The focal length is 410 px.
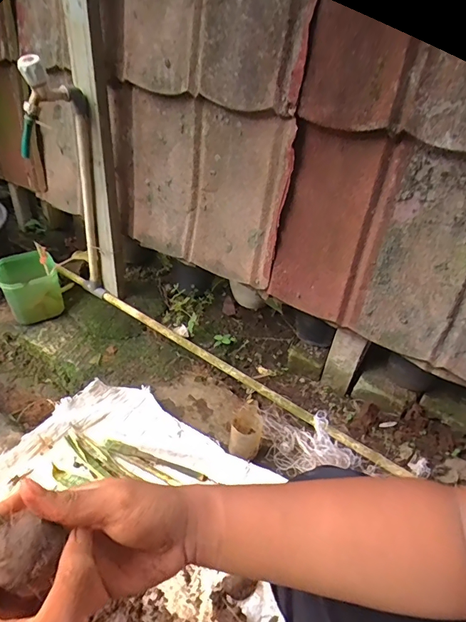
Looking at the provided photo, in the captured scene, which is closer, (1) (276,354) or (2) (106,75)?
(2) (106,75)

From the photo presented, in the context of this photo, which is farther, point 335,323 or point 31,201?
point 31,201

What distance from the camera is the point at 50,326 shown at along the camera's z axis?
1.23 meters

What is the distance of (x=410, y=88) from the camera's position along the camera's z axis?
1.844ft

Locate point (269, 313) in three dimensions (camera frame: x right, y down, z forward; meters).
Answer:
(0.120, 0.008, 1.346)

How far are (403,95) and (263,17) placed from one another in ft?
0.94

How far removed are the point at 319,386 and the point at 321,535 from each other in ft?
2.68

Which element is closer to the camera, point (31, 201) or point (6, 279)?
point (6, 279)

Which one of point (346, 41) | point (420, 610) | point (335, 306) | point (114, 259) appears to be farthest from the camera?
point (114, 259)

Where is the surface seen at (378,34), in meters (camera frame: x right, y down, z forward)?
(0.203, -0.387, 0.575)

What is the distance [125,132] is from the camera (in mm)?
995

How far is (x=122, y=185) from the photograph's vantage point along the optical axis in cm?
107.6

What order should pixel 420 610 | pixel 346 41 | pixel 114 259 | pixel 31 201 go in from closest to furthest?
pixel 420 610 → pixel 346 41 → pixel 114 259 → pixel 31 201

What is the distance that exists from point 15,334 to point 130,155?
0.63m

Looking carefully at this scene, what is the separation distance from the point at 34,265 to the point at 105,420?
56.9 centimetres

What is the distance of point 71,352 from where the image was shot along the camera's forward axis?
3.794 feet

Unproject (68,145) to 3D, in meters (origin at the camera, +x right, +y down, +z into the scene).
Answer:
(-0.453, -0.455, 1.133)

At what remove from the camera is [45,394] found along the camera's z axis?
4.025 ft

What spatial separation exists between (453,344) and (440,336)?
29 millimetres

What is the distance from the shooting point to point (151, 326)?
118.1 cm

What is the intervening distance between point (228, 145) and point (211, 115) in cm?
6.9

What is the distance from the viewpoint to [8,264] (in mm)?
1222

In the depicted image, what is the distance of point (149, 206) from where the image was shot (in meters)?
1.07
